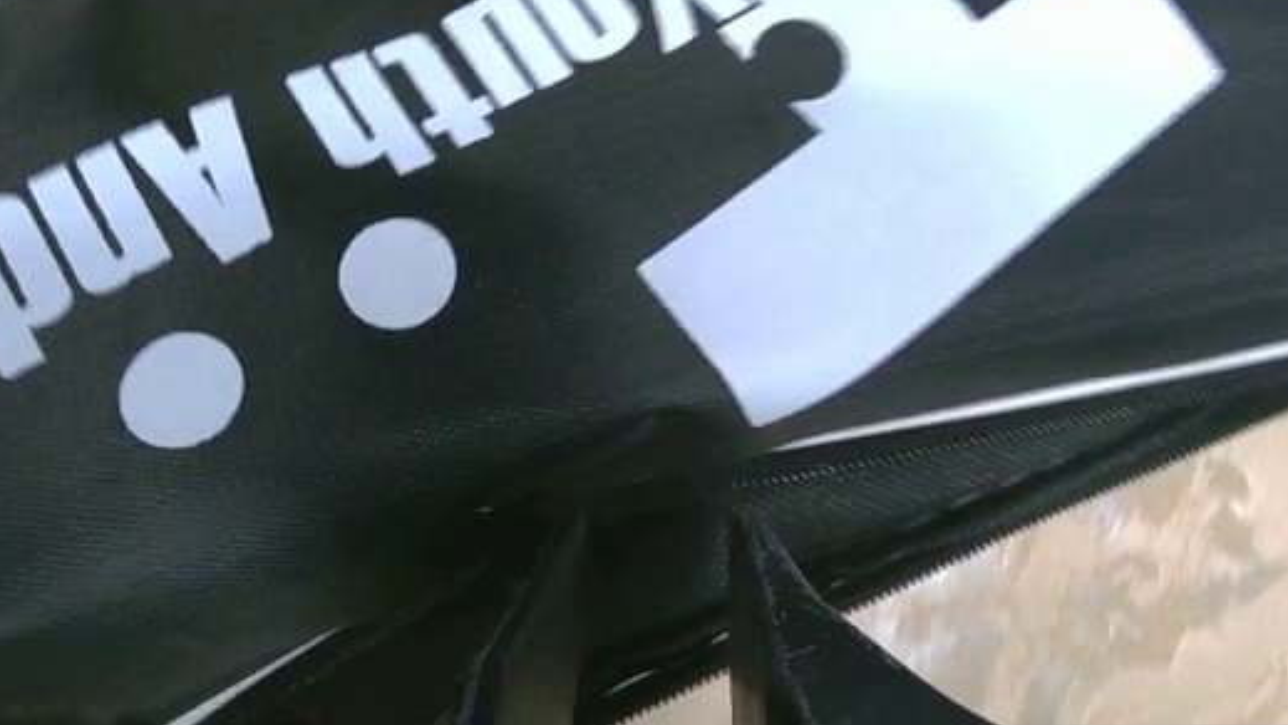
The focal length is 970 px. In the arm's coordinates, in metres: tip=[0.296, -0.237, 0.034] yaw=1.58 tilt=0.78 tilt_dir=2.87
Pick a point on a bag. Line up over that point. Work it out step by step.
Bag: pixel (892, 145)
Spot straight below the gripper: (654, 534)
Error right in the image ≈ 0.039 m
Error up in the image ≈ 0.061 m
Image right, in the arm's axes = (cos(yaw), sin(yaw)) = (cos(1.58), sin(1.58)) = (-0.009, 1.000)
Image up, in the arm's axes = (-sin(yaw), cos(yaw)) = (-1.000, -0.009)
Move = error right × image right + error up × image up = 0.039 × (-0.009, 1.000) + 0.061 × (-1.000, -0.009) = (-0.061, 0.038) m
New position = tip + move = (0.296, -0.237) + (-0.061, 0.038) = (0.235, -0.199) m
Distance to move = √((-0.061)² + 0.038²) = 0.072 m
Lined up to begin with (within 0.02 m)? 0.072 ≥ 0.02, so no
